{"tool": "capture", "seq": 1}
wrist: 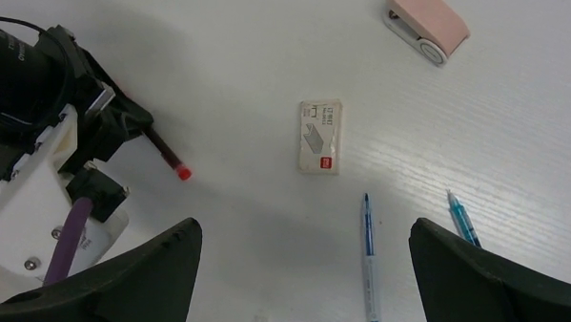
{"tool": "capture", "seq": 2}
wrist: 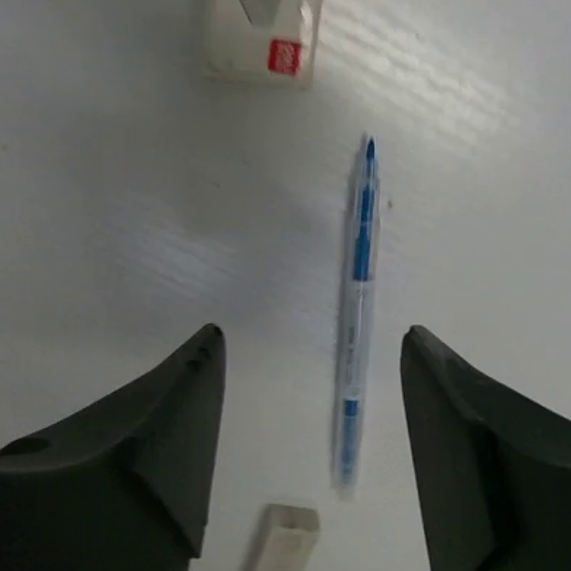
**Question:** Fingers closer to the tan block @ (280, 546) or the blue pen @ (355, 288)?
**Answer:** blue pen

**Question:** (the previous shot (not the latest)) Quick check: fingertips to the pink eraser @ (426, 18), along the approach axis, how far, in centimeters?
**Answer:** 15.9

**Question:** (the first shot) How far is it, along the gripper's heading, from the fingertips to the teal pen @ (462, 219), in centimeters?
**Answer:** 6.9

